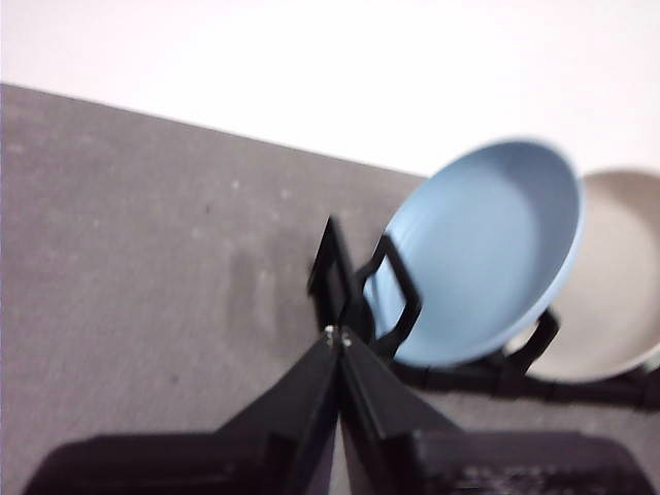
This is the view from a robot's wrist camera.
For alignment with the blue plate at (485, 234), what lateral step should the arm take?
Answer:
Close to 123 millimeters to the right.
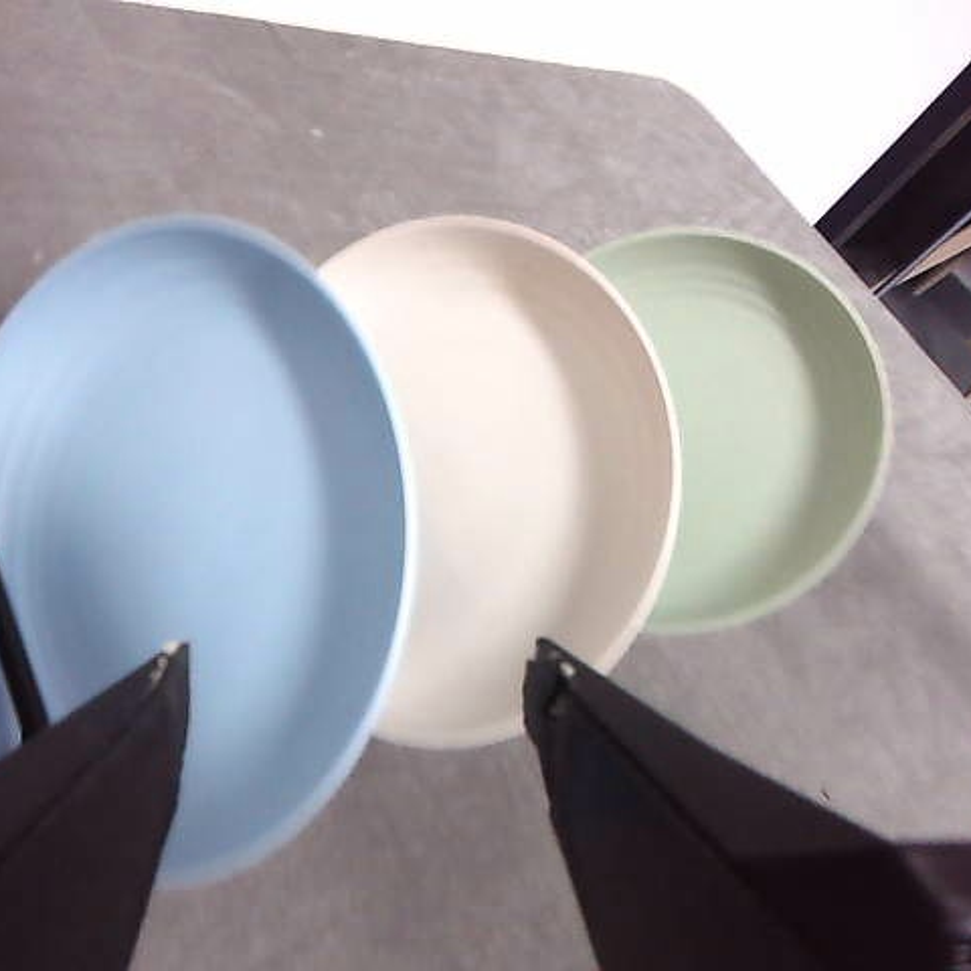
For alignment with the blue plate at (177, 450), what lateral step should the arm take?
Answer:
Close to 62 millimeters to the left.
